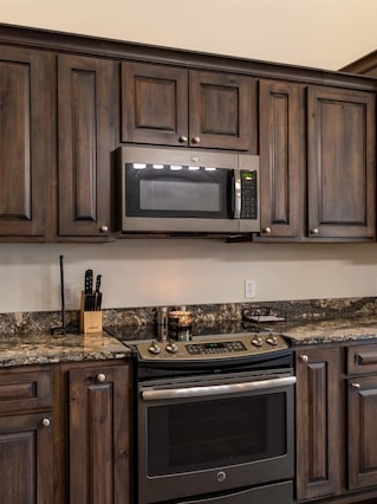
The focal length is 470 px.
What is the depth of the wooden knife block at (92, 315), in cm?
238.9
